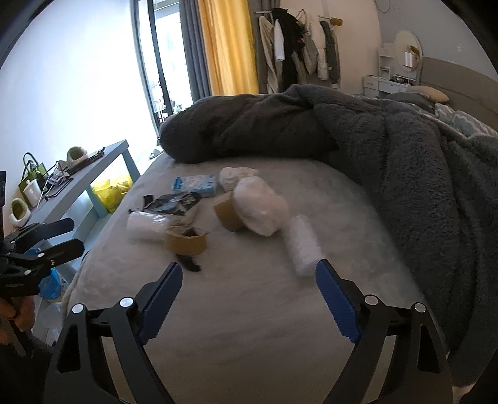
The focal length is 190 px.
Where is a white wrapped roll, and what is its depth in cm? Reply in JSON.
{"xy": [302, 245], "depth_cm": 17.3}
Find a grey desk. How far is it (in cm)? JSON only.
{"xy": [90, 177], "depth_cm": 55.2}
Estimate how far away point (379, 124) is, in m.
0.224
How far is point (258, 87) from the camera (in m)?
1.618
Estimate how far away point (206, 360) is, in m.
0.113
